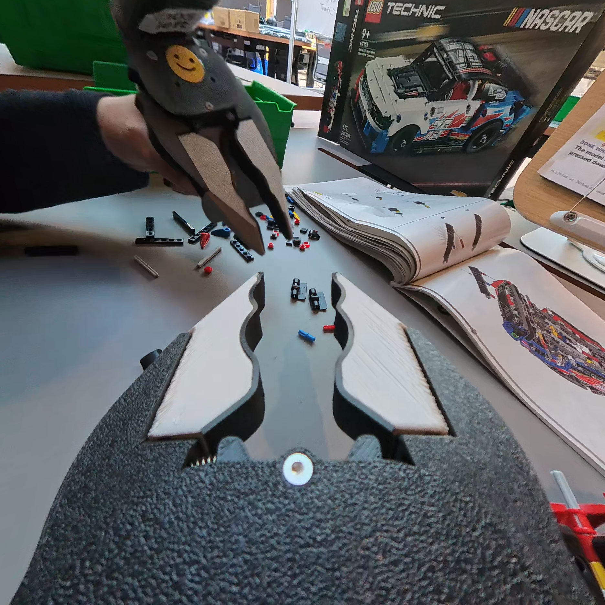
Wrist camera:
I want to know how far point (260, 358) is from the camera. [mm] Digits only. 205
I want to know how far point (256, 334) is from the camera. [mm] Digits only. 107
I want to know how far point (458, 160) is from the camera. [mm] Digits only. 449
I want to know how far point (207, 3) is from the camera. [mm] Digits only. 157
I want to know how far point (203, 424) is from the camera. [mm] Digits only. 63
